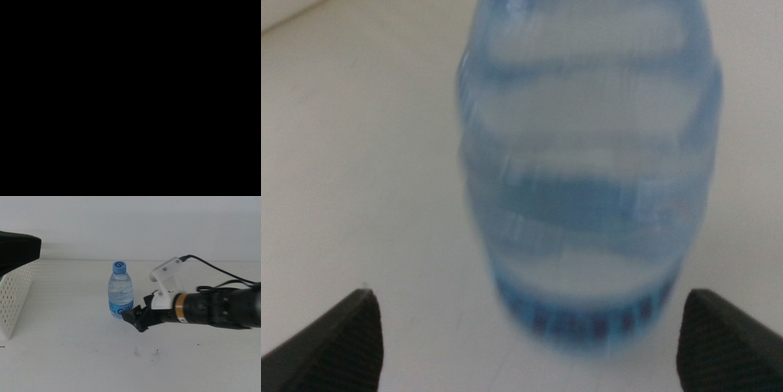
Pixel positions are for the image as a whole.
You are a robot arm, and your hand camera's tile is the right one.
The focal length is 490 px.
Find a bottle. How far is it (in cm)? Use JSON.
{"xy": [592, 163], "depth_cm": 23.5}
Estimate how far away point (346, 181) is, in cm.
24.2
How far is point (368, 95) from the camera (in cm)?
28.0
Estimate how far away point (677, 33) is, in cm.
28.8
